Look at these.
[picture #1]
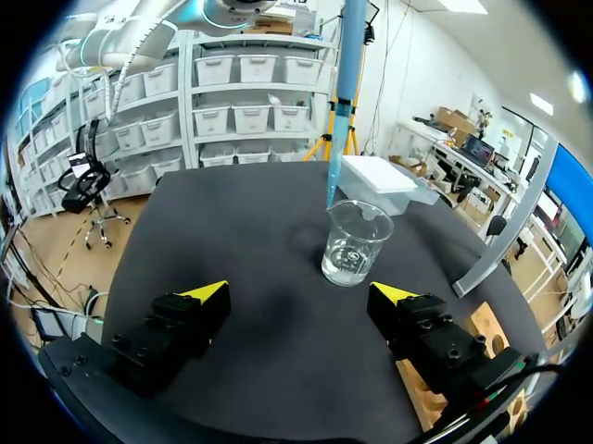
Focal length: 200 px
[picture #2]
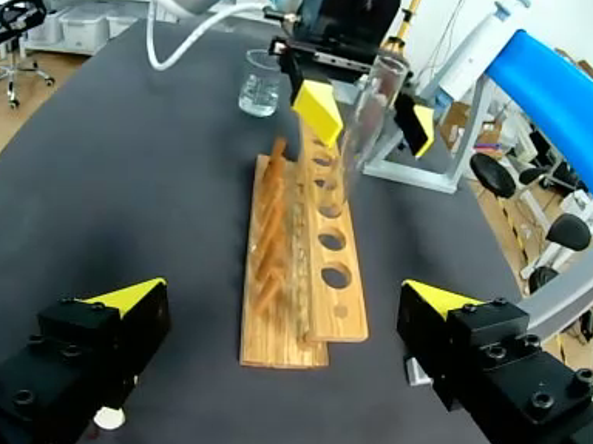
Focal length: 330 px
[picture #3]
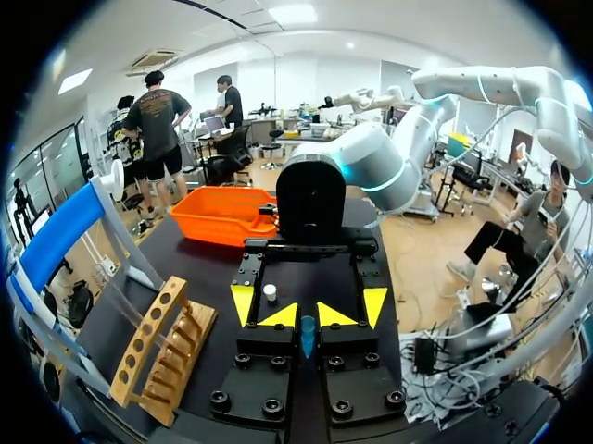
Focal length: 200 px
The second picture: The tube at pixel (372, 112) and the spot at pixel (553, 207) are 321 cm apart.
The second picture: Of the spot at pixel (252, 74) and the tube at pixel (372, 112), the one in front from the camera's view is the tube at pixel (372, 112).
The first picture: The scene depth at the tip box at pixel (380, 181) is 30 cm.
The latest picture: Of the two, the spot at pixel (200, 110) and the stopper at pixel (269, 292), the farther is the spot at pixel (200, 110).
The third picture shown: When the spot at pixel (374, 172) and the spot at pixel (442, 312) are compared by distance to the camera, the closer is the spot at pixel (374, 172).
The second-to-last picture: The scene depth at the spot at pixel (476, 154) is 156 cm.
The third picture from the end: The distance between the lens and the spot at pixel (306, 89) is 133 cm.
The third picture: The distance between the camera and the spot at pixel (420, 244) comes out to 162 cm.
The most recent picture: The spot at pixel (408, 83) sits 336 cm from the camera.
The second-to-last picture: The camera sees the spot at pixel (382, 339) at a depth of 28 cm.
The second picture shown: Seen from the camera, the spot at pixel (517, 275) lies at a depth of 160 cm.
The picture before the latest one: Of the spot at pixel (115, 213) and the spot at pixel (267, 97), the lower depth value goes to the spot at pixel (115, 213).
